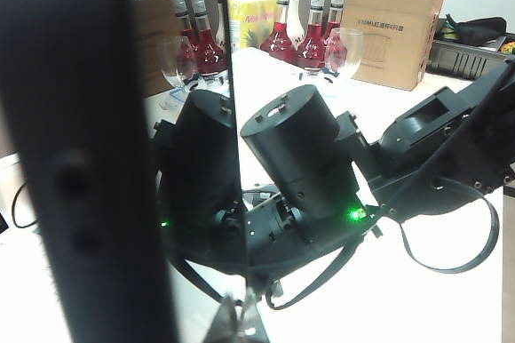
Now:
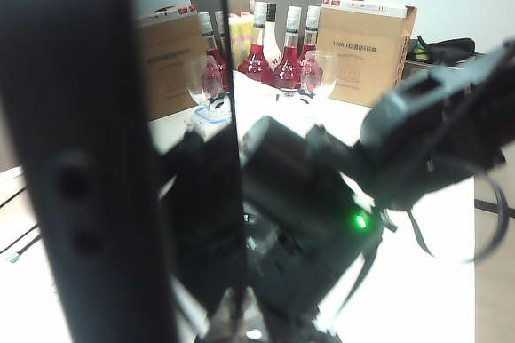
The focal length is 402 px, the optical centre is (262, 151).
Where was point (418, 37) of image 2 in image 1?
[447, 16]
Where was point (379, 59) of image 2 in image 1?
[406, 37]
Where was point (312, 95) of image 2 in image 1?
[336, 74]
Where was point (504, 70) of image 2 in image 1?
moved
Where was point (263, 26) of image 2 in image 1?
[286, 3]
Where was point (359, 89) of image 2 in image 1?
[384, 69]
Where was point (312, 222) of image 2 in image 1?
moved
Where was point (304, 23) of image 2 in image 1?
[329, 0]
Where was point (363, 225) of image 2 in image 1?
moved
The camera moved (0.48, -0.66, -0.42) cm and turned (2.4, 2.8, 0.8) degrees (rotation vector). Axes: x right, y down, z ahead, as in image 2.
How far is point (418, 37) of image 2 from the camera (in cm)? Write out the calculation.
Match in image 1: (447, 16)
Lens distortion: small
Without the rotation = (447, 16) rotated by (-2.4, -2.8, -0.8) degrees = (420, 35)
Disparity in x = 420 - 418 = 2 px, too small to triangulate
Depth ~ 146.3 cm
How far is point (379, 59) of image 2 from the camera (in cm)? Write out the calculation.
Match in image 1: (406, 37)
Lens distortion: small
Without the rotation = (406, 37) rotated by (-2.4, -2.8, -0.8) degrees = (381, 55)
Disparity in y = 55 - 59 = -4 px, too small to triangulate
Depth ~ 115.9 cm
